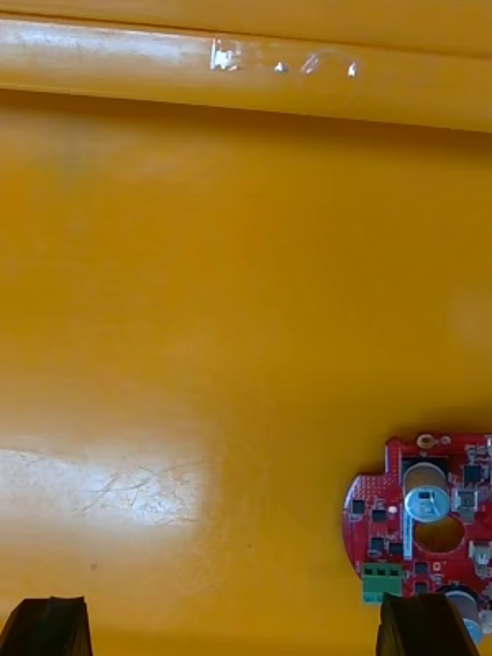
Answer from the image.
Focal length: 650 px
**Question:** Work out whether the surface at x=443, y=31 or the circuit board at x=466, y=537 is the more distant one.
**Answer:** the circuit board at x=466, y=537

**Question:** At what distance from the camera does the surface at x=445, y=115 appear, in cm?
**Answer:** ~14.0cm

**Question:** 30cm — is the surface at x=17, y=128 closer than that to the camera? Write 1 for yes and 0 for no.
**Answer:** 1

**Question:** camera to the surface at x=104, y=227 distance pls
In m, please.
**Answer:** ~0.216m

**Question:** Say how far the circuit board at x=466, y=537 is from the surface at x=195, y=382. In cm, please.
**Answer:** ~12.0cm

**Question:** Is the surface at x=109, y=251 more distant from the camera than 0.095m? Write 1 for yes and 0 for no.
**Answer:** 1

